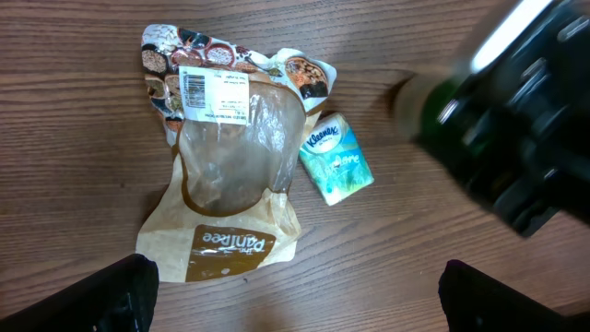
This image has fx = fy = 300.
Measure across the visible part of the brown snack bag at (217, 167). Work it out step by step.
True size: about 20.7 cm
Edges: (195, 280), (241, 46)
Size in the image = sqrt((241 - 195)^2 + (280 - 46)^2) = 238 px
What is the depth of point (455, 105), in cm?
21.3
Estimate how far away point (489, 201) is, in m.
0.173
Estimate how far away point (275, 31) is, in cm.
26.4
